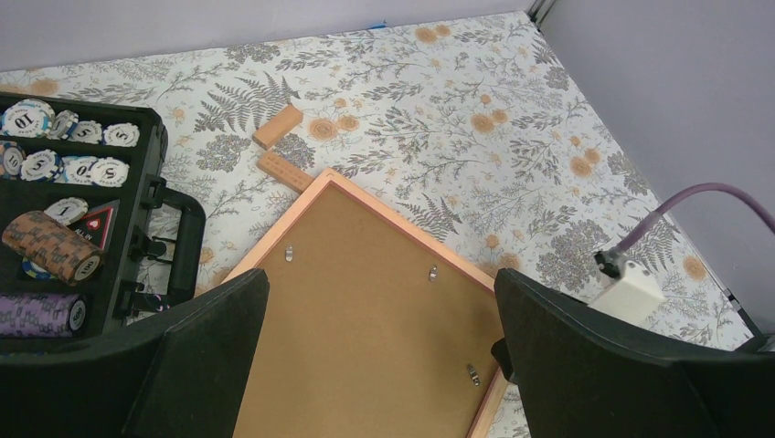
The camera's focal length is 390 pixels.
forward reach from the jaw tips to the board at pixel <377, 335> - 11.2 centimetres
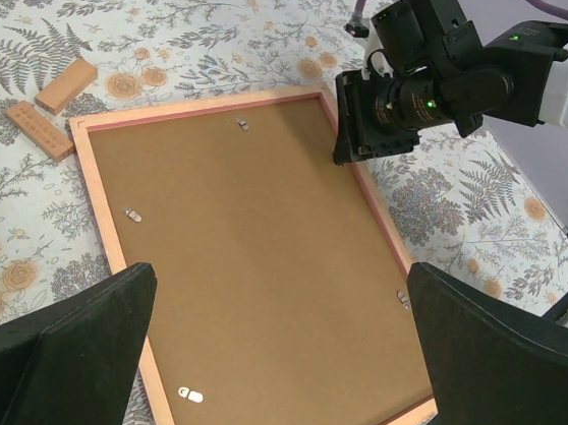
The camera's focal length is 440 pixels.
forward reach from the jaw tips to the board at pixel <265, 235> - 22.3 centimetres
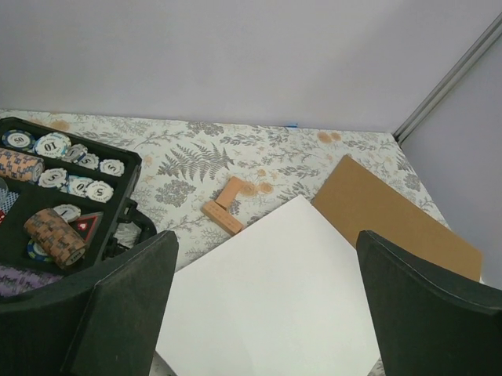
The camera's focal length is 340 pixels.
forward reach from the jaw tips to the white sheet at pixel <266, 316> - 10.6 centimetres
